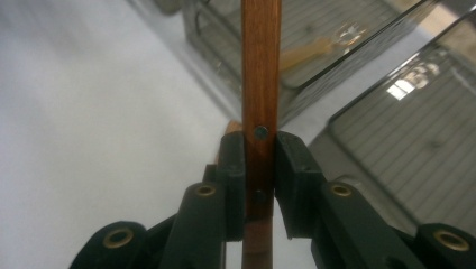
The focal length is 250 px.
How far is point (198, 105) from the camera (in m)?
0.243
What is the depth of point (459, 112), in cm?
26.4
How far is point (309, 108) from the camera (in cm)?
25.2
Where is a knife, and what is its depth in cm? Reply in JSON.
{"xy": [259, 67], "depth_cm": 8.3}
